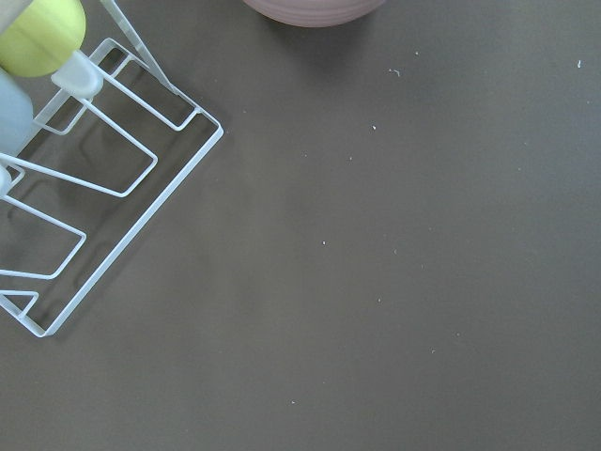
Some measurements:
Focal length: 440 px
From where this photo was taken, how far away is the surface at <298, 346>? approximately 14.1 inches
The surface at <526, 162> and the surface at <439, 277>: distance? approximately 5.0 inches
Estimate the camera's range to the surface at <526, 162>. approximately 14.9 inches
At what distance from the camera does the surface at <439, 277> appear? approximately 14.4 inches
the surface at <326, 416> further than 31 inches from cam
(yes/no) no
distance from camera to the surface at <331, 386>? approximately 14.0 inches
How distant is the surface at <240, 21> from the surface at <175, 189>? approximately 6.5 inches
